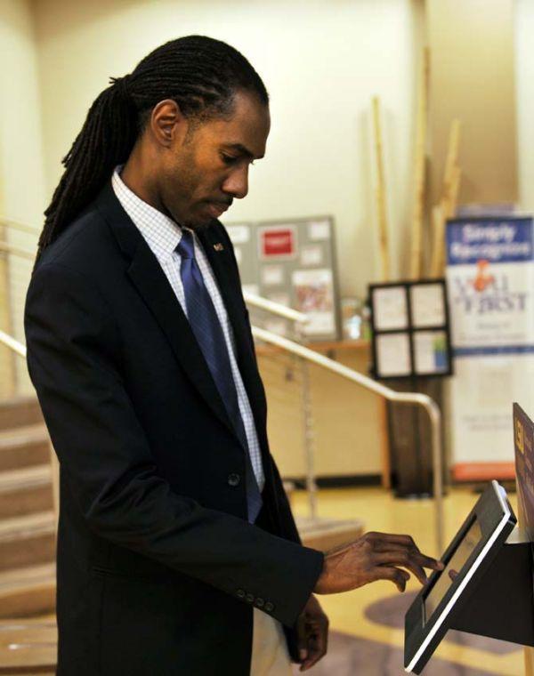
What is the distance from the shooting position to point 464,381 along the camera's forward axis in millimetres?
6707

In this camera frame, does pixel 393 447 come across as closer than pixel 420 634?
No

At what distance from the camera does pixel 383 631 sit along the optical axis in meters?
4.41

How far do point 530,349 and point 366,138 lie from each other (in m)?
1.91

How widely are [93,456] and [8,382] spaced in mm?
5282

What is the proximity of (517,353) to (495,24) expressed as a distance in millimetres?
2231

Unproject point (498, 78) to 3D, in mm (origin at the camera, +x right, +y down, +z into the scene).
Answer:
(1563, -1749, 7023)

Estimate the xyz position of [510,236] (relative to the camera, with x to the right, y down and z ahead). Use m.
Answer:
(1.55, -0.65, 6.61)

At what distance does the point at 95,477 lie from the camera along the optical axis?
4.53 ft

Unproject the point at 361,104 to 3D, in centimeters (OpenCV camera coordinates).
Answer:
(67, -165, 737)

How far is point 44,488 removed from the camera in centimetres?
505

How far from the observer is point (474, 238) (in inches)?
261

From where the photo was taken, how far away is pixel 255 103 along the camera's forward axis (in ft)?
4.80

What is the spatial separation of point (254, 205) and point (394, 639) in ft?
13.0

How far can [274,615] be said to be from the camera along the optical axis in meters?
1.45

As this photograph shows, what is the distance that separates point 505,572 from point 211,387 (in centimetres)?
48

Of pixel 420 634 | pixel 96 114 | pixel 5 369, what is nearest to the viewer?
pixel 420 634

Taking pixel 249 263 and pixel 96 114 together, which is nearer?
pixel 96 114

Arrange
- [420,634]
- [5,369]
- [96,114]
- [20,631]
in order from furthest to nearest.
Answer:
[5,369] → [20,631] → [96,114] → [420,634]

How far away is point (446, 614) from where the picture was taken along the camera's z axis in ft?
4.16

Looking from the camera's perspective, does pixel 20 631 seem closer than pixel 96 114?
No

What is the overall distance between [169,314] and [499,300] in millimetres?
5404

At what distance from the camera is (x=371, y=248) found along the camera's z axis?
24.4ft
